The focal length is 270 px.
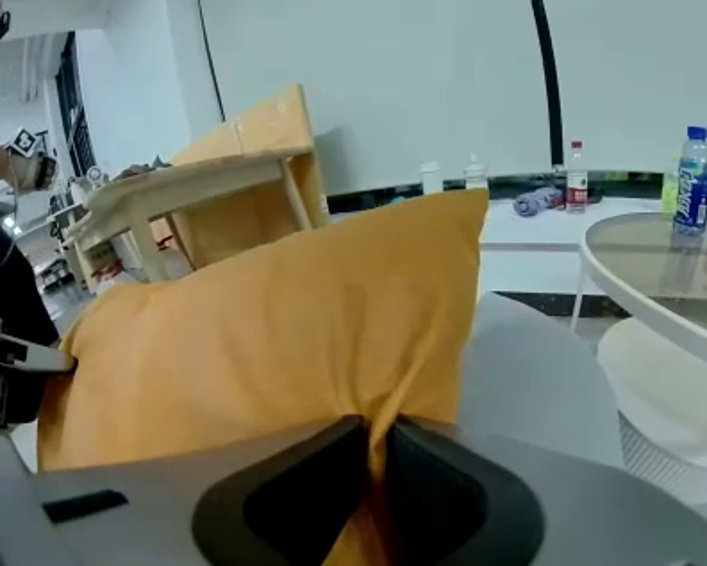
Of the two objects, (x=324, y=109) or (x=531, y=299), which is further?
(x=324, y=109)

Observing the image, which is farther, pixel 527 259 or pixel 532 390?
pixel 527 259

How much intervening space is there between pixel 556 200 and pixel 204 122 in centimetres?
186.1

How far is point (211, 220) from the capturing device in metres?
1.492

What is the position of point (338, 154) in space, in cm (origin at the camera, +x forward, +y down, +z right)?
(123.2, -62.0, -7.9)

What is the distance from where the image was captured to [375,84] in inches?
38.88

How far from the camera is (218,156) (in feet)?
4.113

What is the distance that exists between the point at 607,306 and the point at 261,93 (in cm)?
186.9

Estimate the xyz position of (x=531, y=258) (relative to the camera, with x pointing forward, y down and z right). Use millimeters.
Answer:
(809, -88, 607)

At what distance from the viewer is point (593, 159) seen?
705mm

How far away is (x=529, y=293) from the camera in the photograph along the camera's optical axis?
863 millimetres

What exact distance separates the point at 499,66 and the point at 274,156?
2.842 feet

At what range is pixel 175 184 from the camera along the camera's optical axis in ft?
2.123

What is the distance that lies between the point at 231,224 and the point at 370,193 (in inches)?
30.64

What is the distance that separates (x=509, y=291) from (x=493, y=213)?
0.297m

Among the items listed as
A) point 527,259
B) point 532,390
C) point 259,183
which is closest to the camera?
point 532,390

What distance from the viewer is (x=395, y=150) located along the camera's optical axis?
42.98 inches

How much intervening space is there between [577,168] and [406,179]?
0.678m

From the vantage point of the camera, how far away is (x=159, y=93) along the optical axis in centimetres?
134.3

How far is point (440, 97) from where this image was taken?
896 mm

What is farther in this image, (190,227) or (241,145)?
(190,227)

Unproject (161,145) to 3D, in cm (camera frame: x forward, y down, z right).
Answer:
(154.9, -94.0, -133.2)

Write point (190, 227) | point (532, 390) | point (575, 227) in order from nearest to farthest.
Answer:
1. point (532, 390)
2. point (575, 227)
3. point (190, 227)
